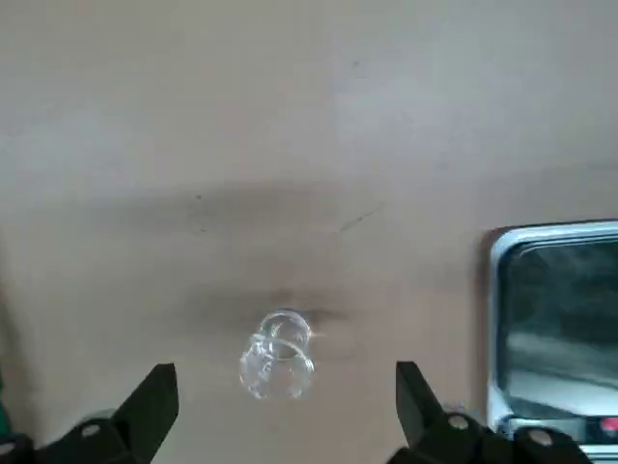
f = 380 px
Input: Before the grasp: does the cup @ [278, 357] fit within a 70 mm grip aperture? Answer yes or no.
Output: yes
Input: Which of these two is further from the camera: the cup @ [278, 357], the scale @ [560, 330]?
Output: cup
